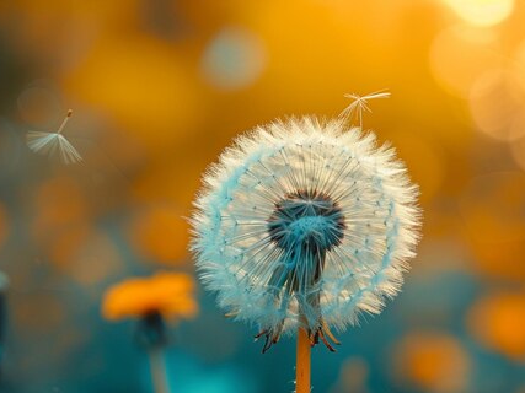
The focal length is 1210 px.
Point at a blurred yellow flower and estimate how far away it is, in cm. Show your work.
Position in the image: (151, 297)
Edges: (102, 302), (193, 292)
Size in the image = sqrt((193 - 102)**2 + (302 - 292)**2) = 92 px
Actual size ~ 2.7 cm
Depth = focal length * actual size / size in the image = 1210 * 2.7 / 92 = 35.5 cm
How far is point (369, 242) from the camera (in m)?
0.267
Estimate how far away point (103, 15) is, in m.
0.399
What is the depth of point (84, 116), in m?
0.397
